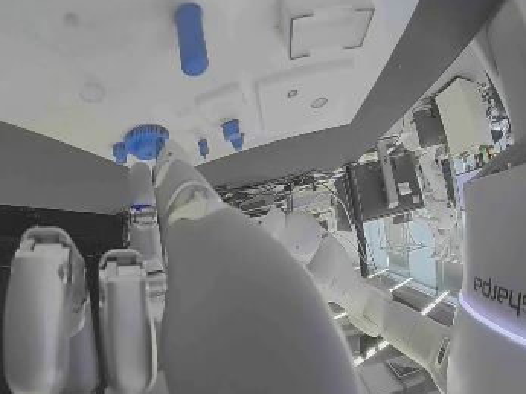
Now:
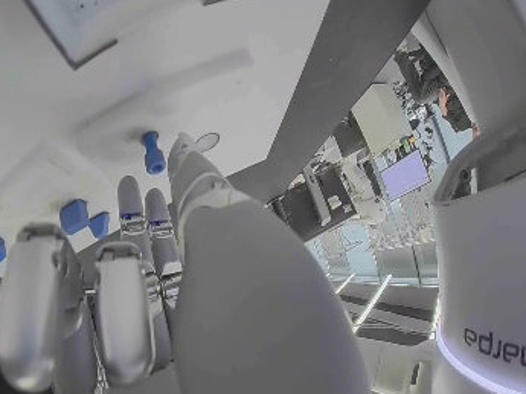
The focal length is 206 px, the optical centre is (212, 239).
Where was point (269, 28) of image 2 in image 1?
[364, 51]
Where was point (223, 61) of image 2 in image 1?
[338, 63]
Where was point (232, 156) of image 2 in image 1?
[329, 116]
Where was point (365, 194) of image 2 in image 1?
[438, 194]
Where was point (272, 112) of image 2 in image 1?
[359, 93]
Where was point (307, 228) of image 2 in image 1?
[373, 206]
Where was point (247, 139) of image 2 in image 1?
[341, 107]
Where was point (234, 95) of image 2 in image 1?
[339, 80]
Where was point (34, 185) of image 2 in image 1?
[221, 102]
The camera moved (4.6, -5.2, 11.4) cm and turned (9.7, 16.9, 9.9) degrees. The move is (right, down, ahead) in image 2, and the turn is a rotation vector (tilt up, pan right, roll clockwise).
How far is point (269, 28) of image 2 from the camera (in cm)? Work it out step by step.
In image 1: (364, 51)
Lens distortion: too large to triangulate
Depth by eye ≈ 8.9 cm
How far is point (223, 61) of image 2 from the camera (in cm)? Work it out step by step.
In image 1: (338, 63)
Lens distortion: too large to triangulate
Depth by eye ≈ 10.0 cm
